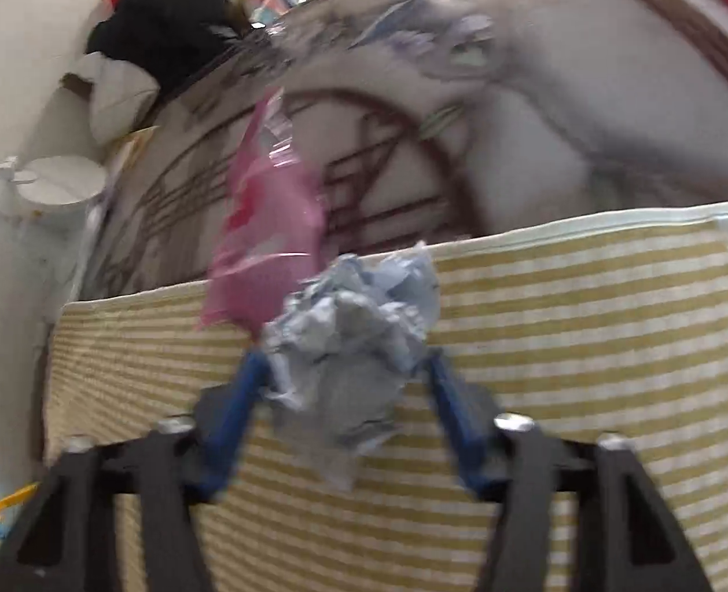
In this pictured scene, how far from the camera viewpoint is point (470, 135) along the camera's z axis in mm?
157

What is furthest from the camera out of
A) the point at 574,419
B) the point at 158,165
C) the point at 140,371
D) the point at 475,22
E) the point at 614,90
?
the point at 158,165

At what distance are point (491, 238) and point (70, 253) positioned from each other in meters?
0.556

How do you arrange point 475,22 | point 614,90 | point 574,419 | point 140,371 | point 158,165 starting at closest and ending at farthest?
point 574,419, point 614,90, point 475,22, point 140,371, point 158,165

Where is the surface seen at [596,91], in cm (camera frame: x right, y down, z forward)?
(11.9, -9.8, 12.8)

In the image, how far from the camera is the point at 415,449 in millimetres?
120

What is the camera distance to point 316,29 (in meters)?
0.294

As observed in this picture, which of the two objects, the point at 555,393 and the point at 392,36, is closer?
the point at 555,393

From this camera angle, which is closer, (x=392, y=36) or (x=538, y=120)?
(x=538, y=120)

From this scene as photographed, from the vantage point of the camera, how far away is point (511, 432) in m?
0.075

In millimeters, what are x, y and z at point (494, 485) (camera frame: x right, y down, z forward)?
(28, 41, 66)

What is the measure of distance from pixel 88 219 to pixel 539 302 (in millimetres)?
548

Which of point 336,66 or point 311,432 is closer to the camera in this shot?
point 311,432

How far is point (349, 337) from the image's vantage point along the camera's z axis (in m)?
0.104

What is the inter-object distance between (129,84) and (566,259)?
699 mm

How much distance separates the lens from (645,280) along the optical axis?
0.097 metres

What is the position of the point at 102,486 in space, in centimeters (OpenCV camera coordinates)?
(-5.7, 4.5, 5.5)

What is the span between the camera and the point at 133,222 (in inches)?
12.95

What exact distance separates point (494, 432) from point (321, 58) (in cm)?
30.8

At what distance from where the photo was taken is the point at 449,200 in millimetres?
151

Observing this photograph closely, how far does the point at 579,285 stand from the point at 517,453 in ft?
0.231

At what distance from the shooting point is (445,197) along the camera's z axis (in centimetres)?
15.2

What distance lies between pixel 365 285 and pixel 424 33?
0.214 metres
